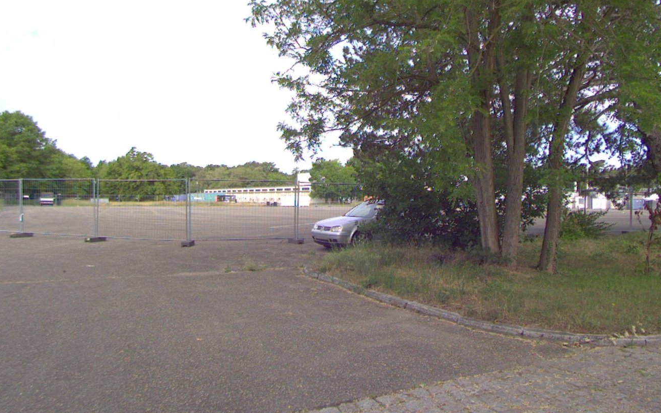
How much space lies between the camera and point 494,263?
9065 mm

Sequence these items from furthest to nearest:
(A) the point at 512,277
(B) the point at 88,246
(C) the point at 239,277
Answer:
1. (B) the point at 88,246
2. (C) the point at 239,277
3. (A) the point at 512,277

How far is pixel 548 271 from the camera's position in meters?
9.21

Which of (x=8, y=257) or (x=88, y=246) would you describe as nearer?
(x=8, y=257)

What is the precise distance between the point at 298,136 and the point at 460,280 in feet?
19.1

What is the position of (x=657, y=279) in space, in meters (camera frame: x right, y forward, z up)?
(5.11, 8.09, -1.10)

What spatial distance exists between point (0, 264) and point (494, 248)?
9.74 metres

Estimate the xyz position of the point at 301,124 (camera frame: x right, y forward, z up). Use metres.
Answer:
(-0.71, 12.13, 1.94)

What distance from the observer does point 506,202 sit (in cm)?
938

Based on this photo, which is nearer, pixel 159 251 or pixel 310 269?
pixel 310 269

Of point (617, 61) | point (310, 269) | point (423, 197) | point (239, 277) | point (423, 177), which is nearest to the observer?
point (617, 61)

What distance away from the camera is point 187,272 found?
9.56 metres

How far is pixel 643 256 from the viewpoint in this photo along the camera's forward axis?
11614mm

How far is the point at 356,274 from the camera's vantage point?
8.81 metres

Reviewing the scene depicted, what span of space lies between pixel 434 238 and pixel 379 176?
1.87 m

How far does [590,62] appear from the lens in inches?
207

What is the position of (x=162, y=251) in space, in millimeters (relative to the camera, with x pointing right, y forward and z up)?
(-4187, 12322, -1081)

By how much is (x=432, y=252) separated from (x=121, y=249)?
7929 millimetres

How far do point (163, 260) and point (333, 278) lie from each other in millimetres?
4273

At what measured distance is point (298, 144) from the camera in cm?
1190

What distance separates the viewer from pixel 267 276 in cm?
918

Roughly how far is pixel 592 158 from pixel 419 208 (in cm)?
1155

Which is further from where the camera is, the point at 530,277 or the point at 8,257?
the point at 8,257
